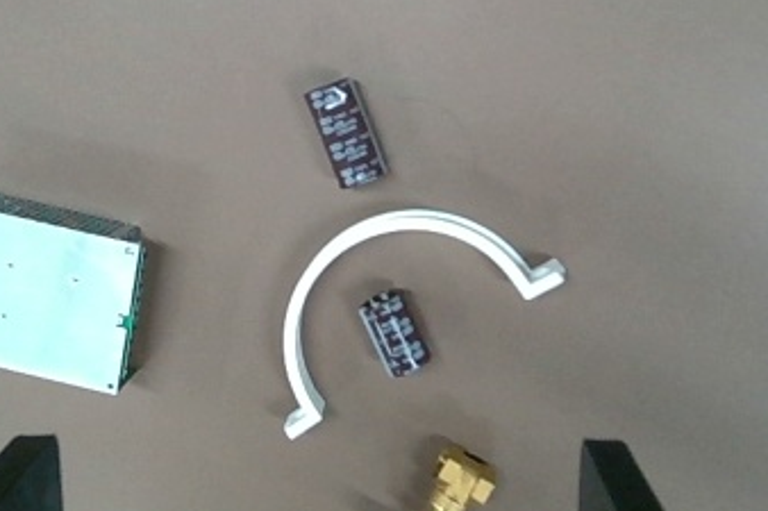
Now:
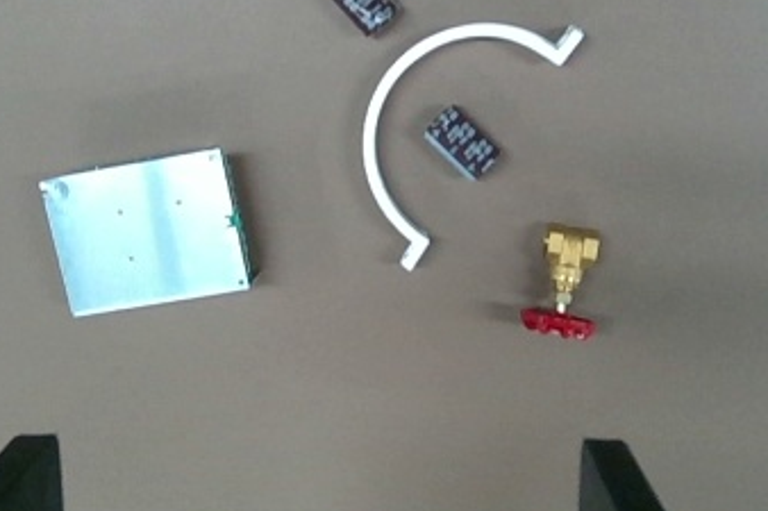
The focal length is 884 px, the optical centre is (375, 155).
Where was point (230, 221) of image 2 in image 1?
[123, 321]
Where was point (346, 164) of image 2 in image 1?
[269, 301]
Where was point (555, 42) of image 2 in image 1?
[532, 270]
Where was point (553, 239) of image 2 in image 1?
[449, 466]
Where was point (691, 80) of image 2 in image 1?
[653, 361]
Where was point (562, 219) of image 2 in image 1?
[466, 443]
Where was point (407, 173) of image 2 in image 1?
[328, 336]
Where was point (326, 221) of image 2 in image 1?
[225, 348]
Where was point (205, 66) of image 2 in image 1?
[161, 143]
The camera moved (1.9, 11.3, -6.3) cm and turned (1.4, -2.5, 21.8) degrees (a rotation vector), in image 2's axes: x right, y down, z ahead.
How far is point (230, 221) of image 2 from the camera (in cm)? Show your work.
Match in image 1: (123, 321)
Lens distortion: small
Without the rotation = (123, 321) rotated by (-1.4, 2.5, -21.8) degrees = (245, 416)
Parallax in y = 416 - 221 = 195 px
Pixels from centre = 416 - 155 = 261 px
Depth = (focal length * move down - pixels from centre * move ahead) / parallax = (884 * 11.3 - 261 * (-6.3)) / 195 = (9989.2 - (-1644.3)) / 195 = 11633.5 / 195 = 59.7 cm
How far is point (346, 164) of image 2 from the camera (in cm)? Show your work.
Match in image 1: (269, 301)
Lens distortion: small
Without the rotation = (269, 301) rotated by (-1.4, 2.5, -21.8) degrees = (372, 344)
Parallax in y = 344 - 164 = 180 px
Pixels from centre = 344 - 155 = 189 px
Depth = (focal length * move down - pixels from centre * move ahead) / parallax = (884 * 11.3 - 189 * (-6.3)) / 180 = (9989.2 - (-1190.7)) / 180 = 11179.9 / 180 = 62.1 cm
